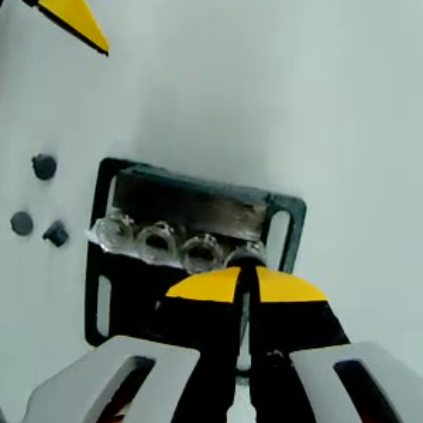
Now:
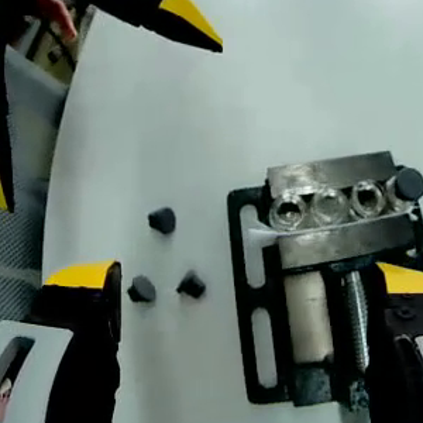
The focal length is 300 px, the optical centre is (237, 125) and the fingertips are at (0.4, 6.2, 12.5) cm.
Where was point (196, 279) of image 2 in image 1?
[60, 232]
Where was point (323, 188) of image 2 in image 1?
[157, 223]
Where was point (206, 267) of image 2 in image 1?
[71, 221]
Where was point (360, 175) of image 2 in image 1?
[210, 223]
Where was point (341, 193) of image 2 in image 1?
[173, 239]
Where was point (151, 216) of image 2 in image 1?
[36, 160]
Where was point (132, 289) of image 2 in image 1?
[12, 221]
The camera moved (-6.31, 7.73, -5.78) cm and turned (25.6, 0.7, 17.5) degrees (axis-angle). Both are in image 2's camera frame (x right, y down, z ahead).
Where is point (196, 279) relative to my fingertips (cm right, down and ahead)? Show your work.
In image 1: (60, 232)
Lens distortion: too large to triangulate
Estimated depth ≈ 17.5 cm
Right of the camera ≈ -2.6 cm
Down from the camera ≈ 10.0 cm
From the fingertips = (right, down, depth) − fingertips = (-2.6, 10.0, 17.5) − (0.4, 6.2, 12.5) = (-3.0, 3.8, 5.0) cm
Is that point where the fingertips would close? no
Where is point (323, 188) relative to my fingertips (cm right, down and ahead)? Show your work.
In image 1: (157, 223)
Lens distortion: small
With the camera's turn undone = (157, 223) rotated by (-25.6, -0.7, -17.5) degrees = (195, 441)
Shift in y = 441 − 188 = 253 px
Pixels from centre = 441 − 125 = 316 px
Depth = (focal length × move down − pixels from centre × move ahead) ÷ shift = (300 × 7.73 − 316 × (-5.78)) ÷ 253 = (2319 − (-1826.48)) ÷ 253 = 4145.48 ÷ 253 = 16.4 cm
Right of the camera ≈ 4.9 cm
Down from the camera ≈ 3.6 cm
From the fingertips = (right, down, depth) − fingertips = (4.9, 3.6, 16.4) − (0.4, 6.2, 12.5) = (4.5, -2.6, 3.9) cm
Is that point where the fingertips would close? no
